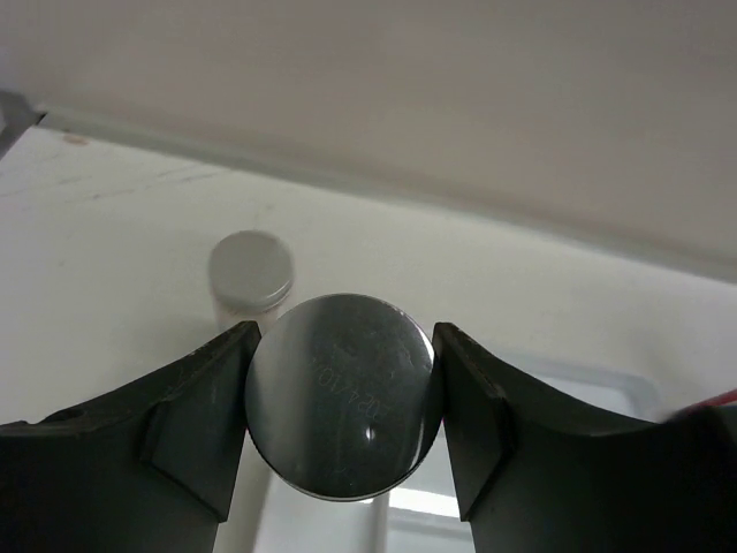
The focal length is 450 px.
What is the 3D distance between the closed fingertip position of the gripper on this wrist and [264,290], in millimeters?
159

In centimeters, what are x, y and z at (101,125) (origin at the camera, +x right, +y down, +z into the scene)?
(-31.8, -19.5, 54.8)

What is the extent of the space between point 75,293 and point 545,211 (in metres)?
0.542

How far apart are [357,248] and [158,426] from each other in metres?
0.438

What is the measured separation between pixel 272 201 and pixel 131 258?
0.541ft

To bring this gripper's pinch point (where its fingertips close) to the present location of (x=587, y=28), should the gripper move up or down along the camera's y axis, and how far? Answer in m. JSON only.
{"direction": "up", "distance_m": 0.232}

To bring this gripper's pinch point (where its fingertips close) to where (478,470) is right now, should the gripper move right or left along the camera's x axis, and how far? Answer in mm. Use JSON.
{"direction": "right", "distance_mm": 29}

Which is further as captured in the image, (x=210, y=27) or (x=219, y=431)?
(x=210, y=27)

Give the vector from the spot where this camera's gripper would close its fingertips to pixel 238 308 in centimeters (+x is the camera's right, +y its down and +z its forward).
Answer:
(-7.5, 0.0, 14.7)

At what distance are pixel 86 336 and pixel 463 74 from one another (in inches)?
16.94

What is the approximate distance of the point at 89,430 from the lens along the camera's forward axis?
0.064 meters

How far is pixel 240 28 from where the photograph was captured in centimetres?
42.5

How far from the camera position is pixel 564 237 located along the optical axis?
587 mm

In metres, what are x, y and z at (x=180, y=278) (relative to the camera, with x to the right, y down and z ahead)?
(-0.183, -0.005, 0.455)

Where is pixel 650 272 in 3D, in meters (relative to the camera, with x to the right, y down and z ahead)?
(0.374, -0.014, 0.574)

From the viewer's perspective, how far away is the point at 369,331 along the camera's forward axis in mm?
120

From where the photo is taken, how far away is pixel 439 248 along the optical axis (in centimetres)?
53.4

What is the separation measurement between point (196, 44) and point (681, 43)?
1.450 feet

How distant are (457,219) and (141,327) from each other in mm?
379

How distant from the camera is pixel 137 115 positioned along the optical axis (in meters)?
0.538

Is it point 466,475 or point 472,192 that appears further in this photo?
point 472,192

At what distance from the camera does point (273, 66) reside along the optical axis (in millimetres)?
453

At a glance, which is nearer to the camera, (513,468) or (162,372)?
(513,468)

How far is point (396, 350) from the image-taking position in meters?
0.118

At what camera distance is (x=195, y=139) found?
1.822ft

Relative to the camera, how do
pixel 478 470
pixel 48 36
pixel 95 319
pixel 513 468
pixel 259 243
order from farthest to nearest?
pixel 48 36
pixel 95 319
pixel 259 243
pixel 478 470
pixel 513 468

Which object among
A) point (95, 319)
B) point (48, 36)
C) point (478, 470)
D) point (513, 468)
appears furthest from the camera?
point (48, 36)
